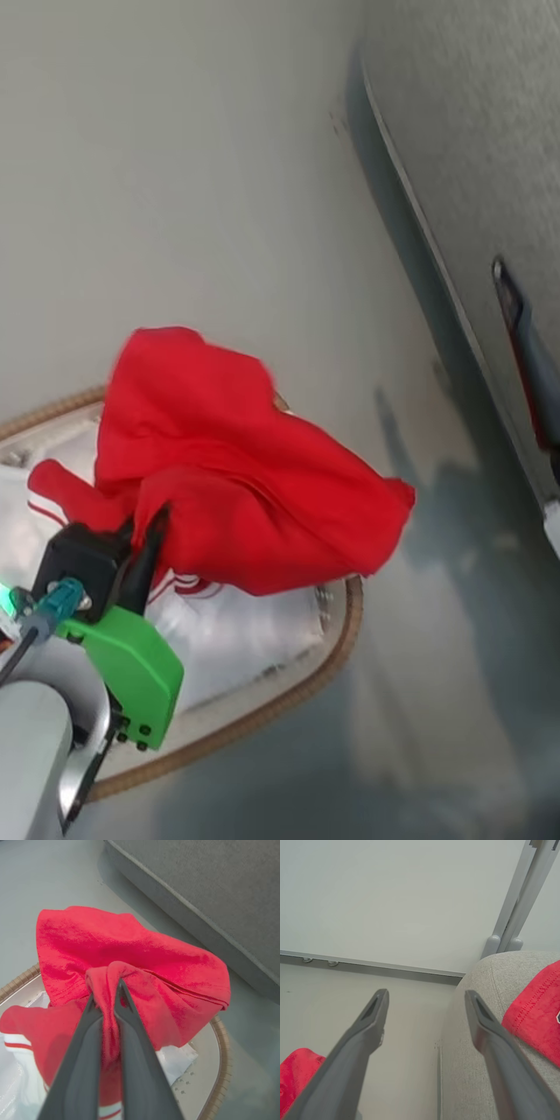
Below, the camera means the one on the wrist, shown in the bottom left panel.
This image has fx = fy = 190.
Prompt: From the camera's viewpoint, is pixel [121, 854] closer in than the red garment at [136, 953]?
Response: no

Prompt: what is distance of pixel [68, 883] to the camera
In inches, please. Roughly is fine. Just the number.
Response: 18

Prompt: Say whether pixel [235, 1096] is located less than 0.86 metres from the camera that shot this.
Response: yes

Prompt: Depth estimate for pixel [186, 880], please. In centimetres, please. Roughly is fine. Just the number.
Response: 33

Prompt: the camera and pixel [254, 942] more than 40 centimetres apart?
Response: no

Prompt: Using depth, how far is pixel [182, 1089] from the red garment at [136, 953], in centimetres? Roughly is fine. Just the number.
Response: 16

